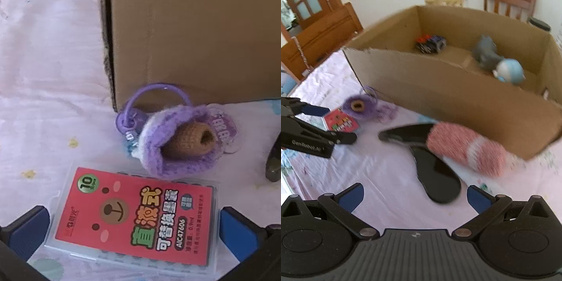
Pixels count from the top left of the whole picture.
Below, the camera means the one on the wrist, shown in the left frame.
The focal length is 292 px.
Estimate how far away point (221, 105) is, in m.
0.198
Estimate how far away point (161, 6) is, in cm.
11.9
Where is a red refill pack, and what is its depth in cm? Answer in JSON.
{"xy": [138, 216], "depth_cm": 14.0}
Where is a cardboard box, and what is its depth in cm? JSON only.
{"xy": [255, 35], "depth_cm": 14.0}
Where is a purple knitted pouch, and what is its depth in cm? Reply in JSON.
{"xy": [177, 142], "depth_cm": 14.6}
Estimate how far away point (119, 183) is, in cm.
14.9
